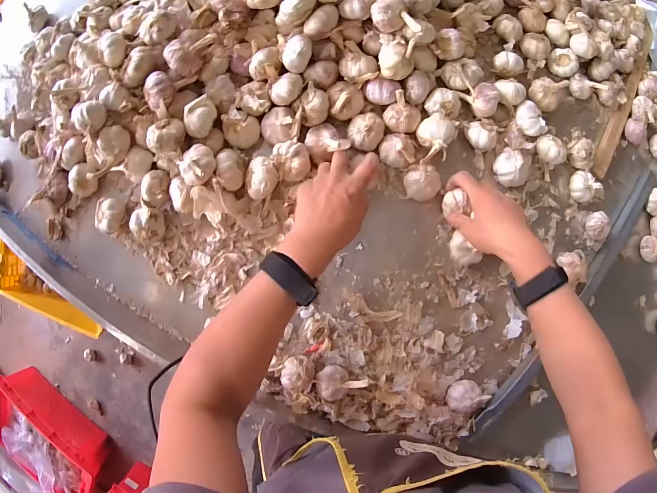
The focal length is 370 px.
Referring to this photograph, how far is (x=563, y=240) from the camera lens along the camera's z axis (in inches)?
20.44

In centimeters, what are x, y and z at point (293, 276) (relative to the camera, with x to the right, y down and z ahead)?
(-3.6, 3.1, 37.5)

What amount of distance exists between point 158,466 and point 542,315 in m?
0.398

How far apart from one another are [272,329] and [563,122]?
1.877ft

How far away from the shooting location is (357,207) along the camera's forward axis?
0.419 m

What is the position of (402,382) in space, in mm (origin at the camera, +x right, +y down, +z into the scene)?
(105, 205, 514)

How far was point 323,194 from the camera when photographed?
16.15 inches

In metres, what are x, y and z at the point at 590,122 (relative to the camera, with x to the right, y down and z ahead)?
(0.473, -0.229, 0.517)

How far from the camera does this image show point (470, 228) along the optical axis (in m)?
0.416

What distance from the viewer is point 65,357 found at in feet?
4.706

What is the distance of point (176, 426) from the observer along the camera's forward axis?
27.0 centimetres

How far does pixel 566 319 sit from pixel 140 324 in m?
0.575

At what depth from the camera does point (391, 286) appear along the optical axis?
51.4 centimetres

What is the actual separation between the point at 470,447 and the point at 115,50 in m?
0.839

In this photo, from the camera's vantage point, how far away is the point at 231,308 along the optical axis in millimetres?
350

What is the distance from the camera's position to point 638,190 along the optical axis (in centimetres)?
50.0

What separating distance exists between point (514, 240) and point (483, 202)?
0.067 meters
